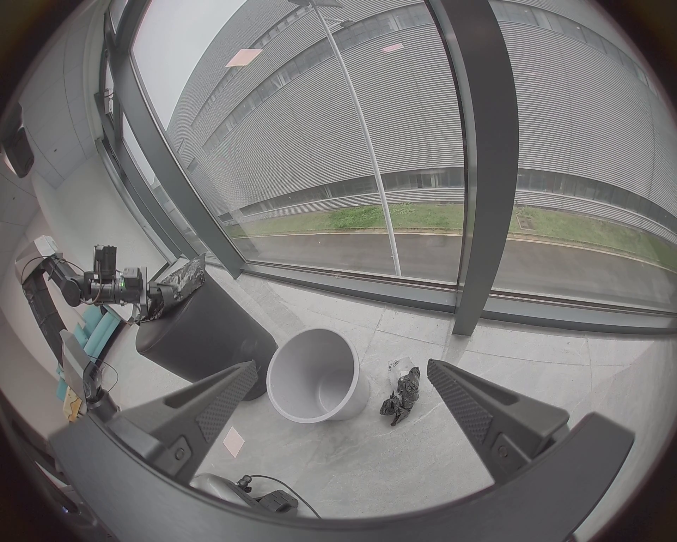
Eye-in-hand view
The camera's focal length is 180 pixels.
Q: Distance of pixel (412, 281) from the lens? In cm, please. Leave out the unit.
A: 67.1
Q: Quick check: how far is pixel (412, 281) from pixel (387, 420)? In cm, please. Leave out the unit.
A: 48.0
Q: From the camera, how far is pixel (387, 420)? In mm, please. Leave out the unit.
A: 419
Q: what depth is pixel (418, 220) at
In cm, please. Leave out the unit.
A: 50.8
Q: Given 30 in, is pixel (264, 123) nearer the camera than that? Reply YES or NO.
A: YES
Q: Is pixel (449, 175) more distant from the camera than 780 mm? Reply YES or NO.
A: NO
